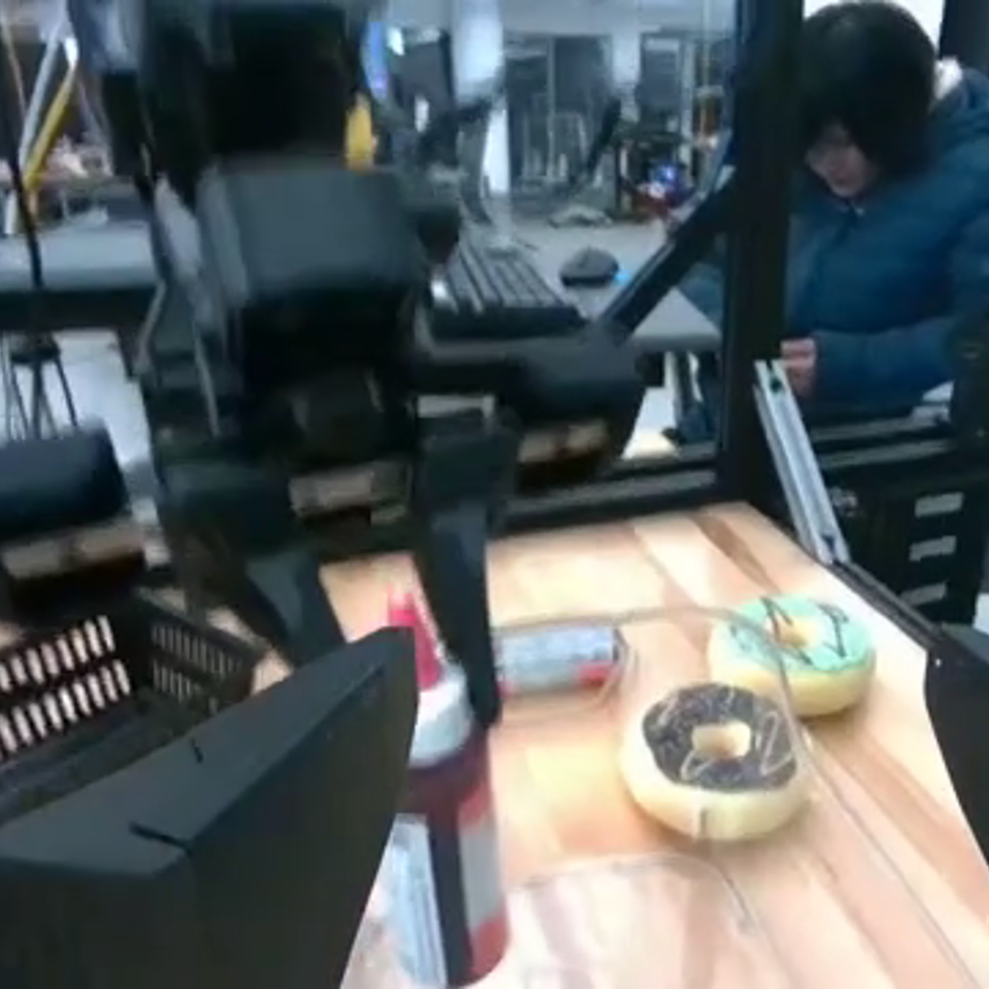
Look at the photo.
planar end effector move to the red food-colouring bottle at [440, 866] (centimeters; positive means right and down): (-5, 11)
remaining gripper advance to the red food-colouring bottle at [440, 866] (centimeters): 9
